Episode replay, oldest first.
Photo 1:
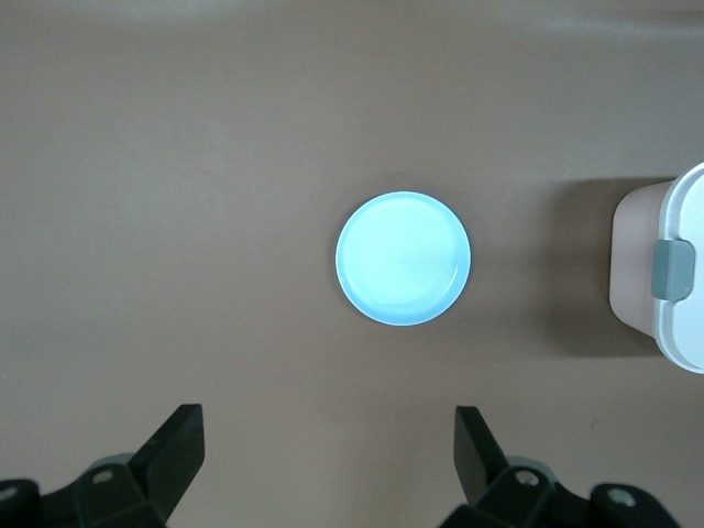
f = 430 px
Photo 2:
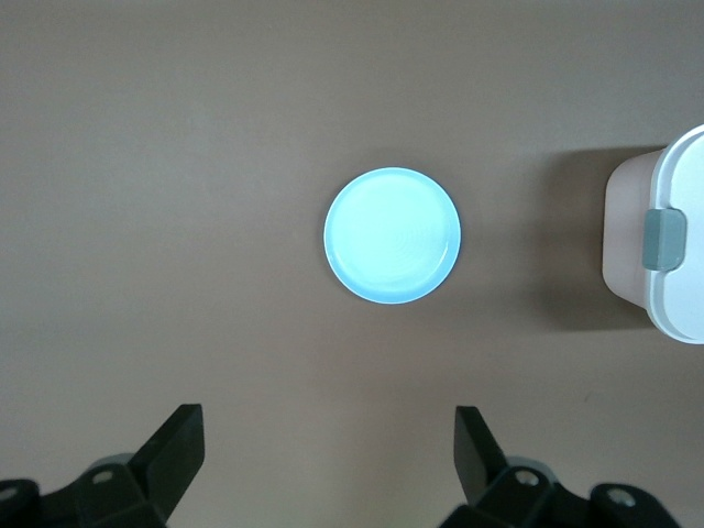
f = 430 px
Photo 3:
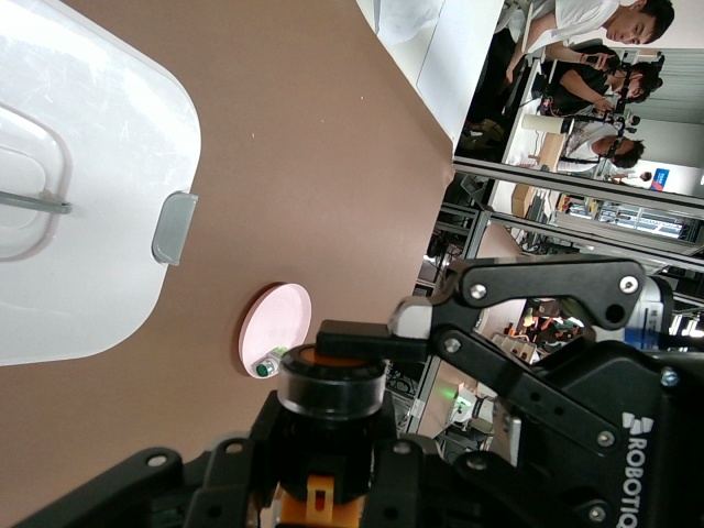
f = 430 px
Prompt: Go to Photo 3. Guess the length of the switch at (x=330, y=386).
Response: around 3.5 centimetres

